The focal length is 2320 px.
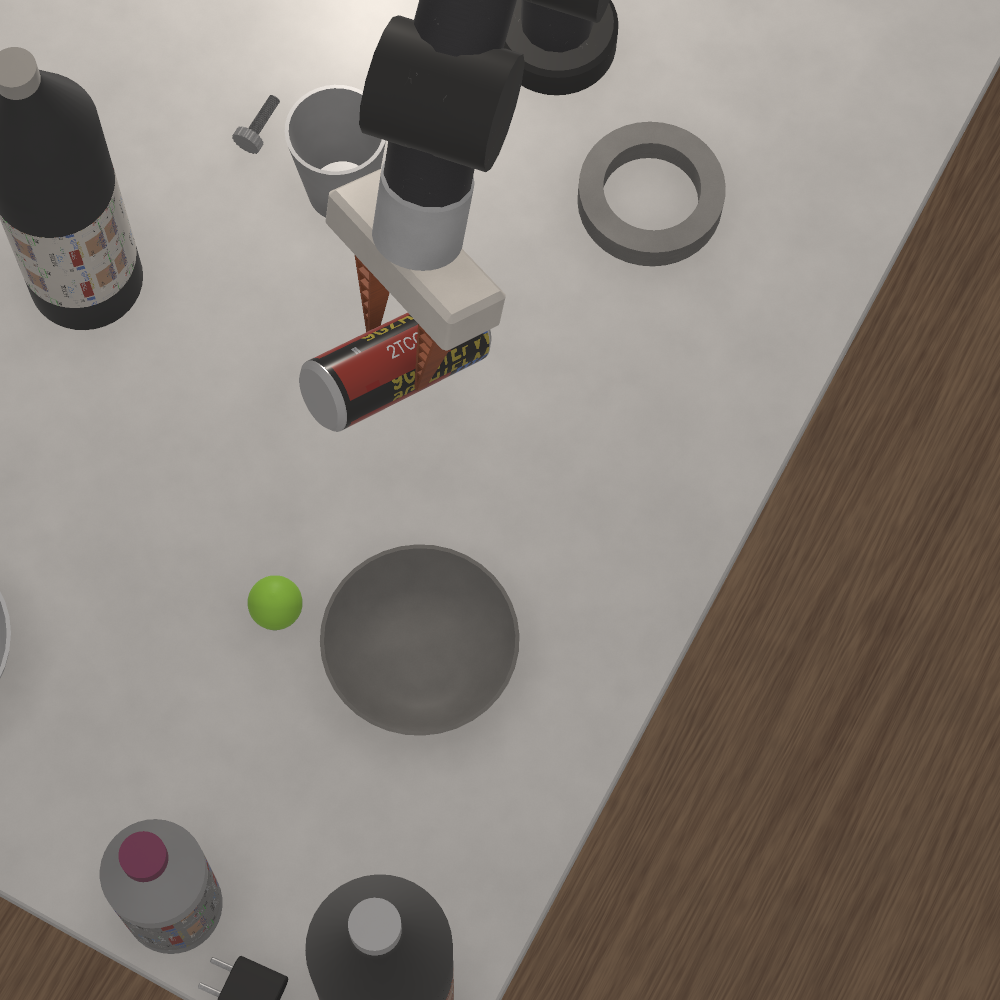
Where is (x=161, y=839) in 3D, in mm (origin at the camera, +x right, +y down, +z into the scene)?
(-218, 218, 1493)

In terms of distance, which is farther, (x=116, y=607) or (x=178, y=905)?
(x=116, y=607)

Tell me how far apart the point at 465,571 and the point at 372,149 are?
1.133 feet

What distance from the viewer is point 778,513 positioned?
2.453 m

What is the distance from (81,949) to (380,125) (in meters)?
1.152

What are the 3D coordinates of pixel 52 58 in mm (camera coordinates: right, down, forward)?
(-358, -353, 1859)

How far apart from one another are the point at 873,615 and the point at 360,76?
0.878 metres

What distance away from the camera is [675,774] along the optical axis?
7.719 feet

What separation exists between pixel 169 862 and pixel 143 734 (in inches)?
7.79

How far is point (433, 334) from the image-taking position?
151.0cm

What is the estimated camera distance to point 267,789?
165.3cm

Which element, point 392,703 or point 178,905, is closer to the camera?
point 178,905

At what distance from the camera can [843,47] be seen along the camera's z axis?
6.148ft

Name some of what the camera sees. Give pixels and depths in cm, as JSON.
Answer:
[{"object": "can", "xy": [374, 373], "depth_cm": 158.1}, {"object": "cup", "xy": [330, 142], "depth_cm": 180.2}]

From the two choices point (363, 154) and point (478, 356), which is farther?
point (363, 154)

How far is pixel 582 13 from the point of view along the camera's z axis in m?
1.747

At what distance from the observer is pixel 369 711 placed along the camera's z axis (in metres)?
1.649

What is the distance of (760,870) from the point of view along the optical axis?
232.0cm
